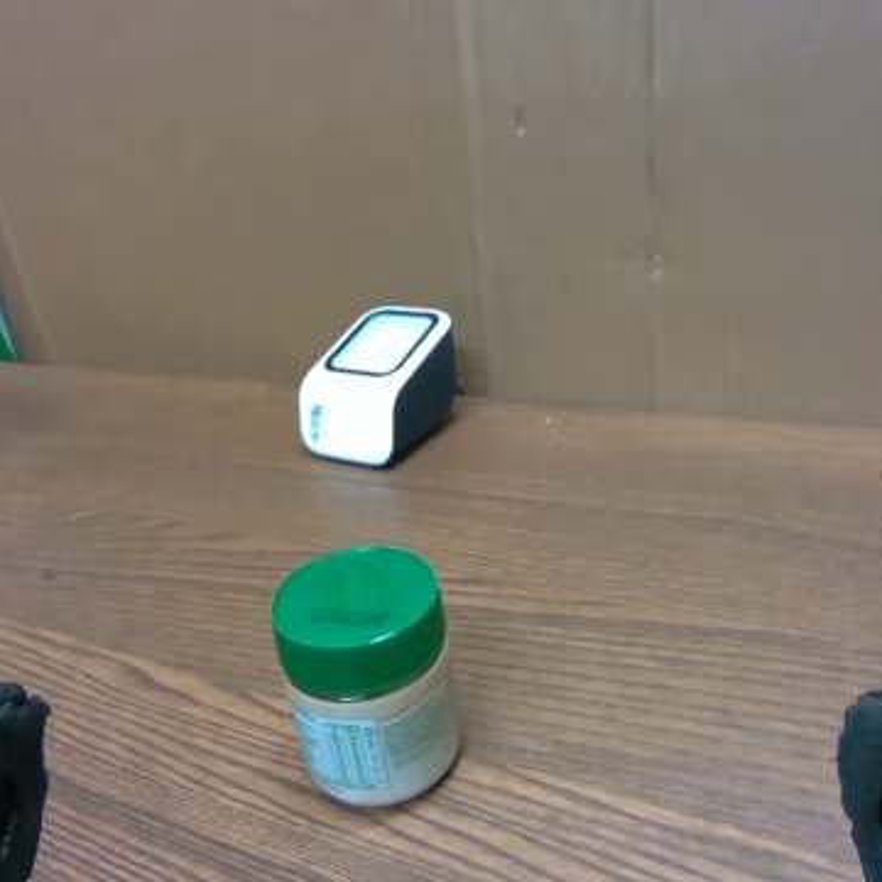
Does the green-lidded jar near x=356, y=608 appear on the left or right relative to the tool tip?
left
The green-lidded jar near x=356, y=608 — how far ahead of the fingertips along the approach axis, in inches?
6.9
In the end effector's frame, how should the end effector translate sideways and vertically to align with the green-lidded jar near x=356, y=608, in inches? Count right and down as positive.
(-1.6, 4.4)
